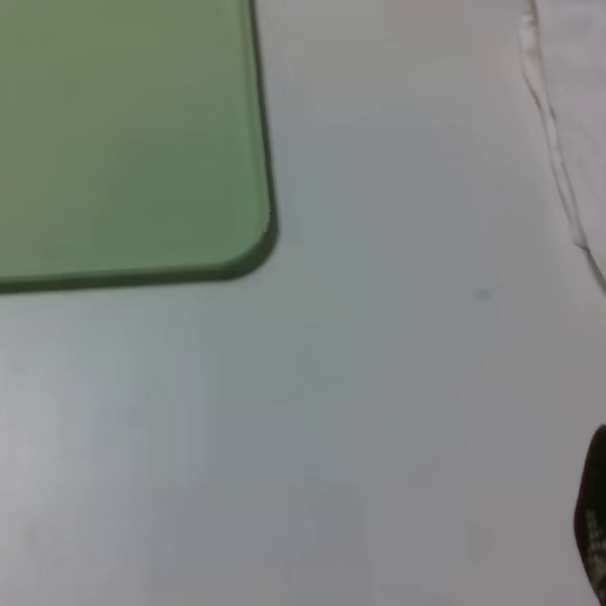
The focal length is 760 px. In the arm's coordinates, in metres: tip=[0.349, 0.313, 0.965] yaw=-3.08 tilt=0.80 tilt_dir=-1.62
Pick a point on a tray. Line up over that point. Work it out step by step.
Tray: at (46, 140)
Going straight down, the gripper lands at: (175, 578)
Gap right in the picture: about -0.077 m
Gap up in the picture: about 0.231 m
Picture right, in the arm's axes = (cos(yaw), sin(yaw)) = (cos(-3.08), sin(-3.08)) = (-0.998, -0.062)
Picture up, in the arm's axes = (-sin(yaw), cos(yaw)) = (0.062, -0.998)
Move = gap right * picture right + gap up * picture up = -0.077 * (-0.998, -0.062) + 0.231 * (0.062, -0.998) = (0.091, -0.226) m
New position = tip + move = (0.349, 0.313) + (0.091, -0.226) = (0.440, 0.087) m
Length of the move = sqrt(0.091^2 + (-0.226)^2) = 0.244 m
Already lined up (within 0.02 m)? 0.244 >= 0.02, so no
